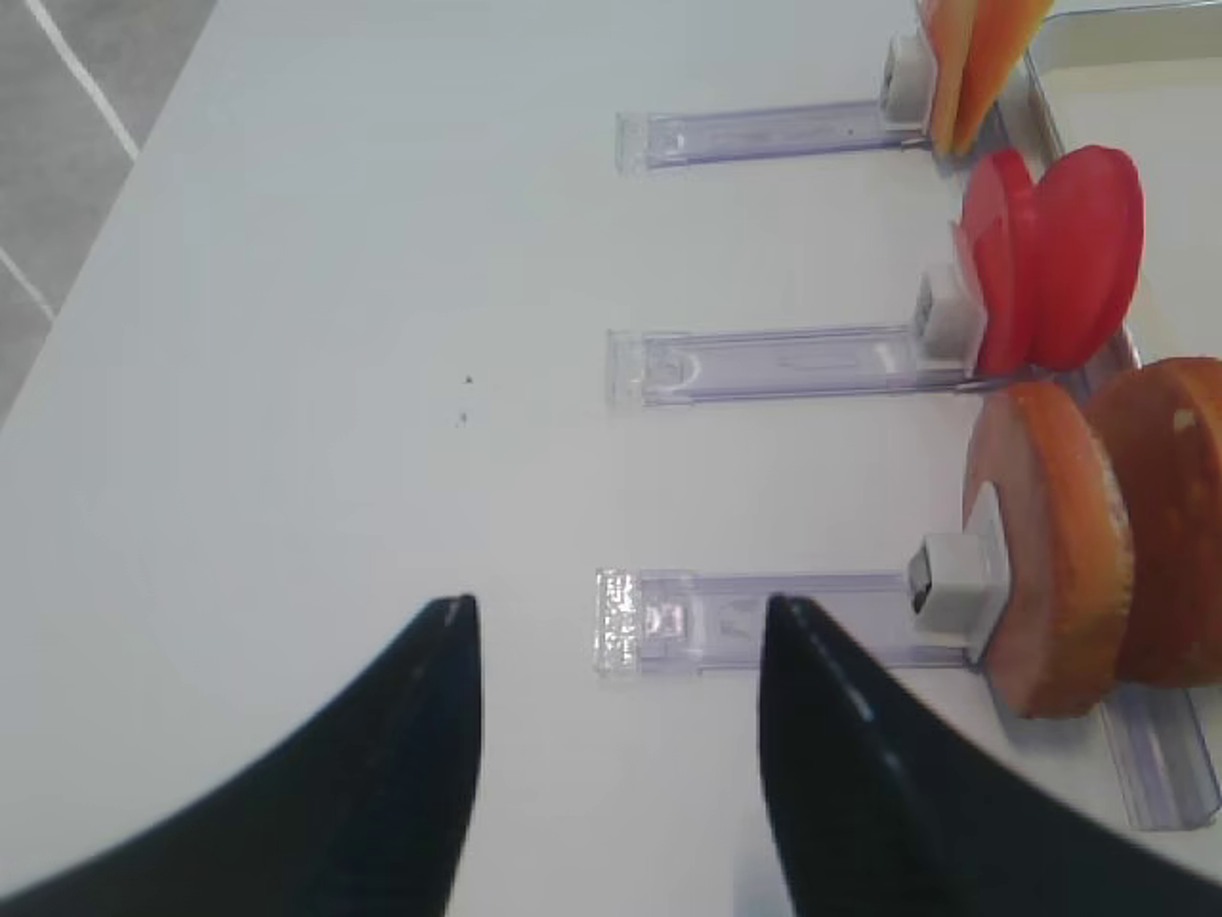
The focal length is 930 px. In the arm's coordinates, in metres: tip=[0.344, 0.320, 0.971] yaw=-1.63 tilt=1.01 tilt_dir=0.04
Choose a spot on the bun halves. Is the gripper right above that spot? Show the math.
Bun halves: at (1098, 554)
Spot straight below the gripper: (720, 899)
Gap right in the picture ≈ 0.102 m
Gap up in the picture ≈ 0.057 m
Picture right, in the arm's axes = (cos(yaw), sin(yaw)) = (cos(-1.63), sin(-1.63)) = (-0.059, -0.998)
Picture up, in the arm's axes = (-sin(yaw), cos(yaw)) = (0.998, -0.059)
Move = gap right * picture right + gap up * picture up = 0.102 * (-0.059, -0.998) + 0.057 * (0.998, -0.059) = (0.051, -0.105) m
Goal = tip + move = (0.344, 0.320) + (0.051, -0.105) = (0.395, 0.215) m
Length of the move = sqrt(0.051^2 + (-0.105)^2) = 0.117 m
Lined up (within 0.02 m)? 0.117 >= 0.02, so no
